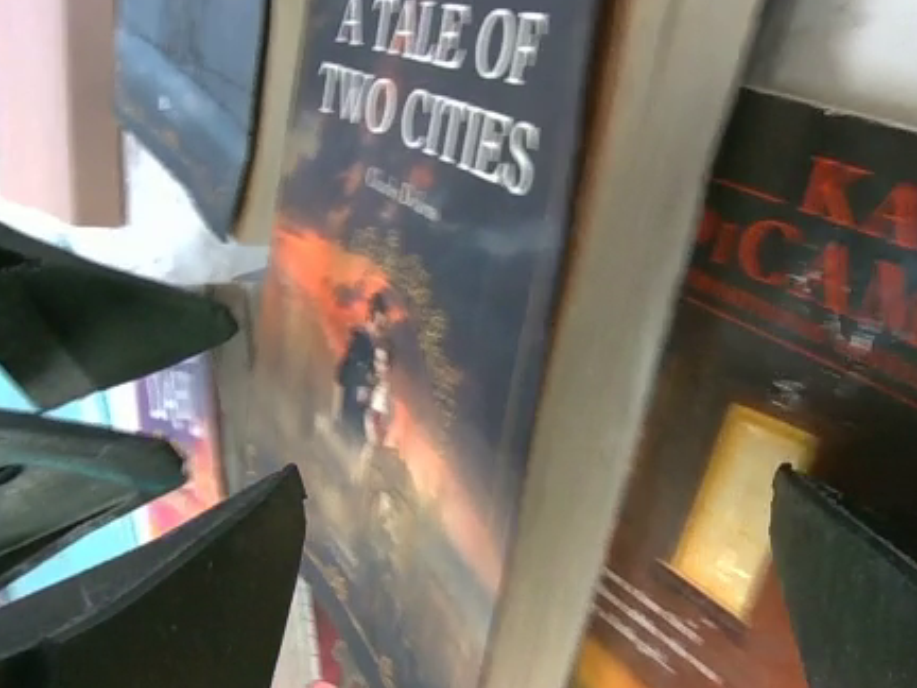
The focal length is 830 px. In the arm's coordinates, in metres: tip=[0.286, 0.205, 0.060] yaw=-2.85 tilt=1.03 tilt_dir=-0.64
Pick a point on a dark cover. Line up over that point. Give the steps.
Dark cover: pixel (440, 92)
Going straight down, the gripper lands at: (577, 481)
Error right in the image ≈ -0.042 m
Error up in the image ≈ 0.078 m
Image right, in the arm's axes = (cos(yaw), sin(yaw)) = (cos(-2.85), sin(-2.85)) = (-0.958, -0.287)
Image up, in the arm's axes = (-sin(yaw), cos(yaw)) = (0.287, -0.958)
Move = error right × image right + error up × image up = -0.042 × (-0.958, -0.287) + 0.078 × (0.287, -0.958) = (0.063, -0.063) m
Goal = tip + move = (0.286, 0.205) + (0.063, -0.063) = (0.349, 0.142) m
Distance to move = √(0.063² + (-0.063)²) = 0.089 m
Lined up to begin with (within 0.02 m)? 0.089 ≥ 0.02, so no
